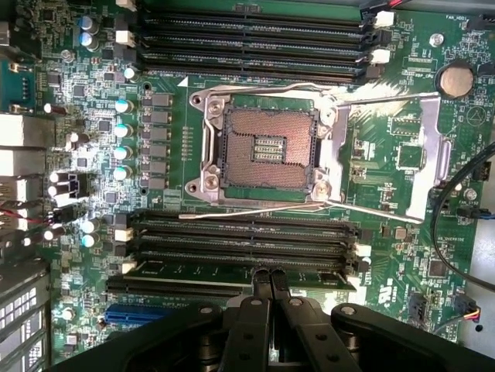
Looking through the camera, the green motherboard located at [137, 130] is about 19.3 centimeters away.
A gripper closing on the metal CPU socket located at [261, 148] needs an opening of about 5.8 centimeters.
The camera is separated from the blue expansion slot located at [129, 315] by 19.9 centimeters.
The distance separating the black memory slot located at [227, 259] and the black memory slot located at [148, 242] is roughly 5.2 centimeters.
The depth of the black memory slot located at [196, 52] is 18.4 centimeters.
